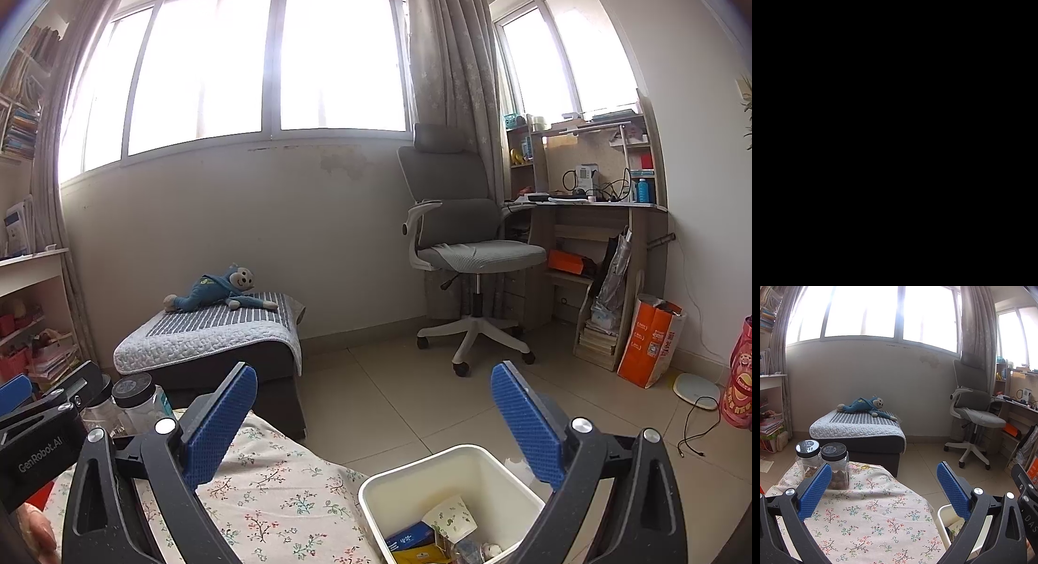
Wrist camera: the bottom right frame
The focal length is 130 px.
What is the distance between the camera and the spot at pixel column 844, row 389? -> around 116.3 cm
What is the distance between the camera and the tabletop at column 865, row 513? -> around 34.2 cm
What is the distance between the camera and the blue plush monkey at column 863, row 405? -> around 96.9 cm
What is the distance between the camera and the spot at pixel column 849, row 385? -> around 116.2 cm
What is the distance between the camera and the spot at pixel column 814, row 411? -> around 115.3 cm
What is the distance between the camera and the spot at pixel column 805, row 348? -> around 92.4 cm
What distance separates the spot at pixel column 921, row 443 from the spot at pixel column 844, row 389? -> around 101.8 cm
